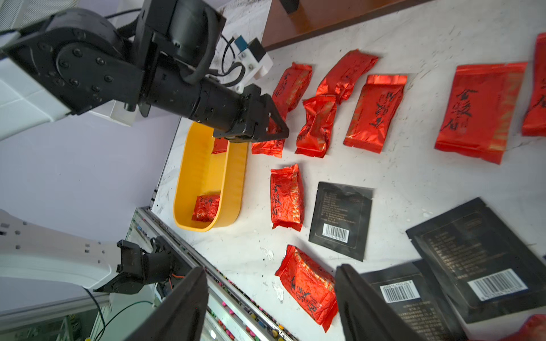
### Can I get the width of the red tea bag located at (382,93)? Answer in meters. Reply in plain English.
The breadth of the red tea bag located at (382,93) is about 0.053 m.

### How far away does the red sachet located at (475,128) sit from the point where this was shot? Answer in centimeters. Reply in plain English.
The red sachet located at (475,128) is at a depth of 20.6 cm.

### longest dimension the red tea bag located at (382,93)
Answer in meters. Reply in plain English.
End to end, the red tea bag located at (382,93) spans about 0.105 m.

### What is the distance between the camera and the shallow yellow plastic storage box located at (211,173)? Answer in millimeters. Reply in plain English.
The shallow yellow plastic storage box located at (211,173) lies at roughly 483 mm from the camera.

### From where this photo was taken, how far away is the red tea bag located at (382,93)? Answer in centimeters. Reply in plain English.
The red tea bag located at (382,93) sits 27.0 cm from the camera.

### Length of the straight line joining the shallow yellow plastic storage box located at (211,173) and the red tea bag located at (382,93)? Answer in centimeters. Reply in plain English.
distance from the shallow yellow plastic storage box located at (211,173) to the red tea bag located at (382,93) is roughly 38.9 cm

